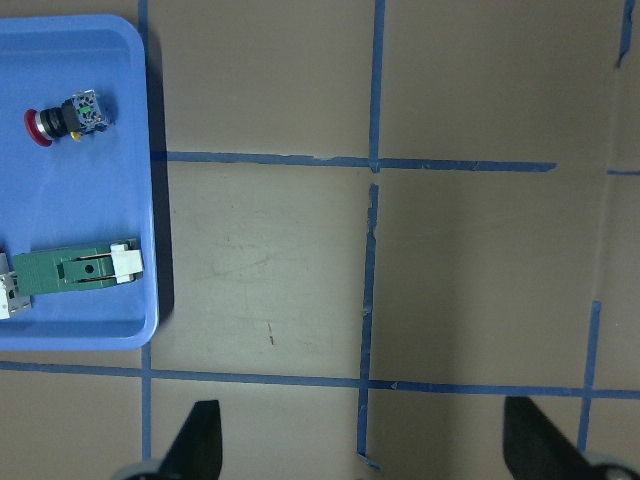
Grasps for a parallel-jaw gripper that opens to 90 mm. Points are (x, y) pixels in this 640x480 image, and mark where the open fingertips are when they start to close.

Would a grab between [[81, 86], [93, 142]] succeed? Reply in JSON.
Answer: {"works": true}

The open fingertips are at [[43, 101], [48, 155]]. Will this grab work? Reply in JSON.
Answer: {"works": true}

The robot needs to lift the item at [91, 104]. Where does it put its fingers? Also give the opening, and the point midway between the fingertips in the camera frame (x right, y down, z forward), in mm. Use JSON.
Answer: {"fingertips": [[63, 95], [81, 150]], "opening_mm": 59, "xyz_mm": [-262, -121, 481]}

